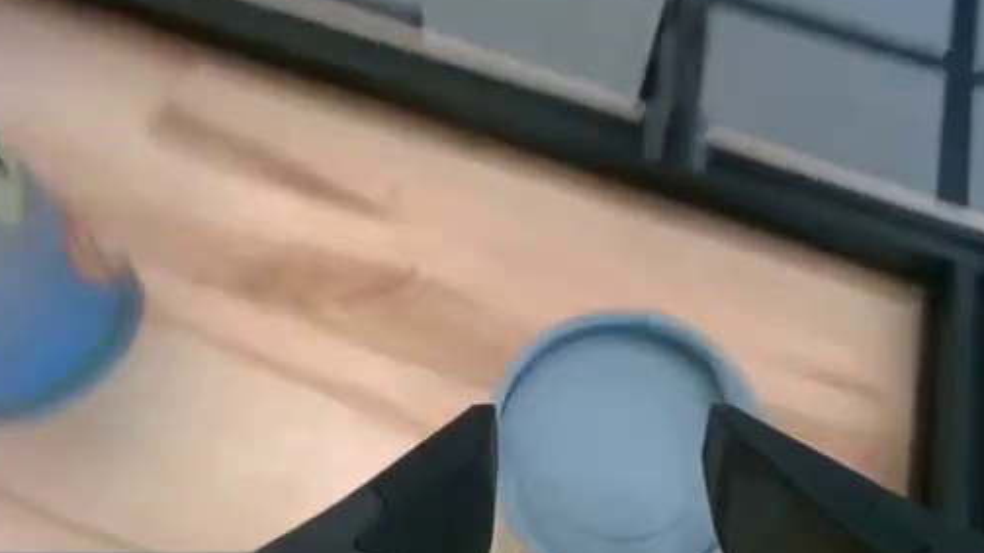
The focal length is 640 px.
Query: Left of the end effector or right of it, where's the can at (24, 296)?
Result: Left.
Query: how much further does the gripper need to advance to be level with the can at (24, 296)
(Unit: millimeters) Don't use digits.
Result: Sixty-three millimetres.
